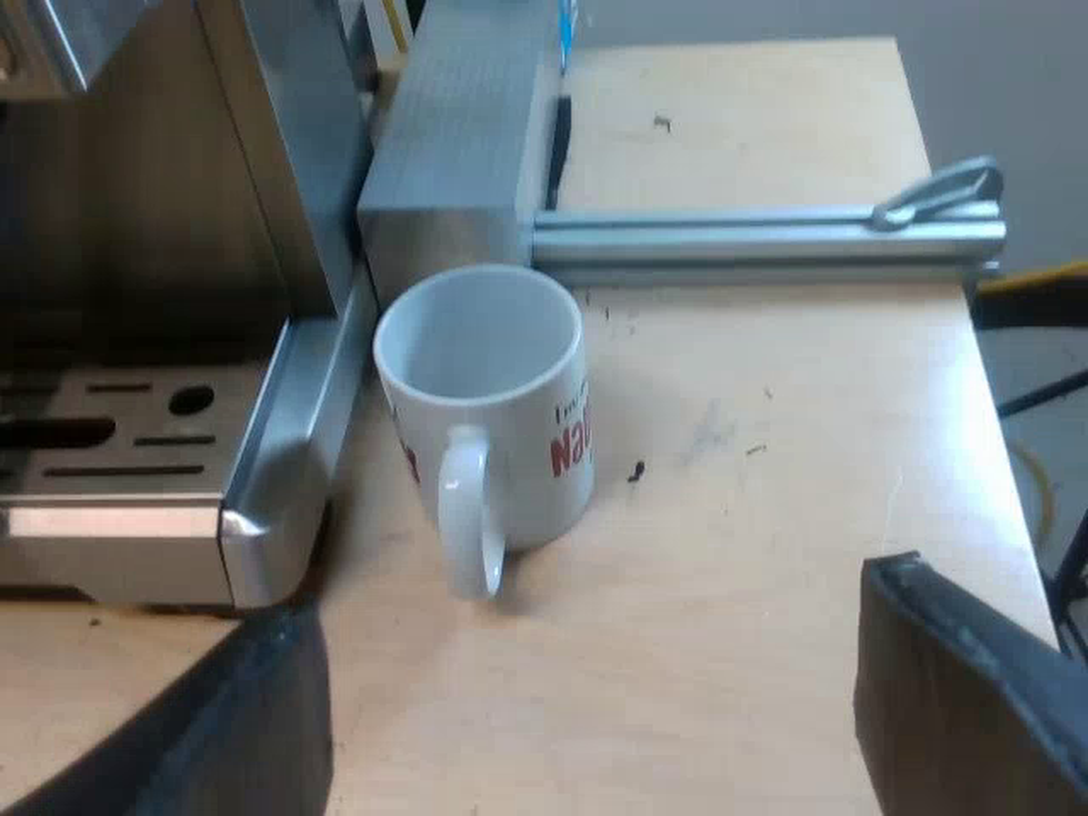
width across the mug near (519, 446): 7.7 cm.
the mug near (519, 446) long side: 11.9 cm.
3D distance between the mug near (519, 446) and the espresso machine near (162, 194): 18.8 cm.
the mug near (519, 446) distance to camera: 39.4 cm.
